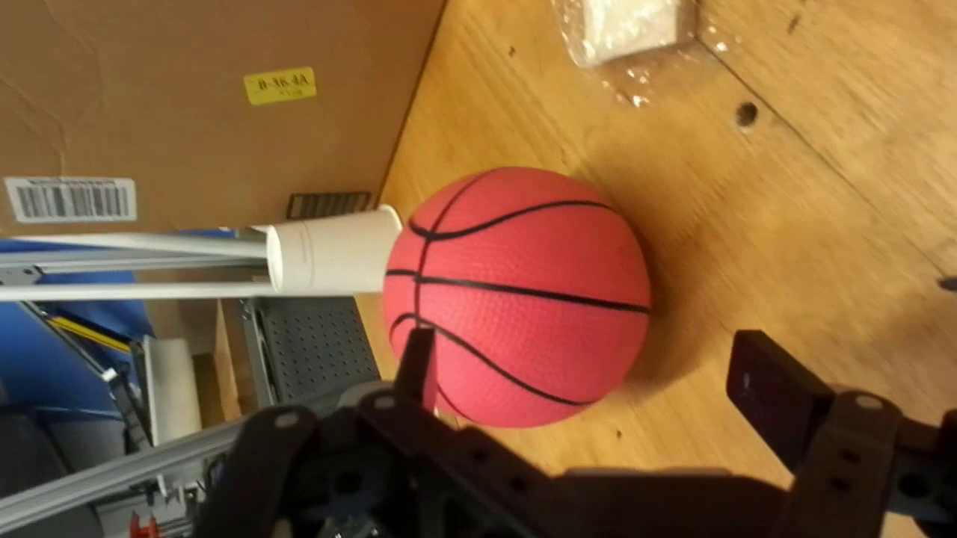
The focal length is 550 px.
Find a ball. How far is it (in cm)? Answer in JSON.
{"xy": [517, 273], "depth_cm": 20.6}
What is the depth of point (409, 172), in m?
0.480
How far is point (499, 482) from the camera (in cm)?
8.5
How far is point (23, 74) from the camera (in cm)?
32.7
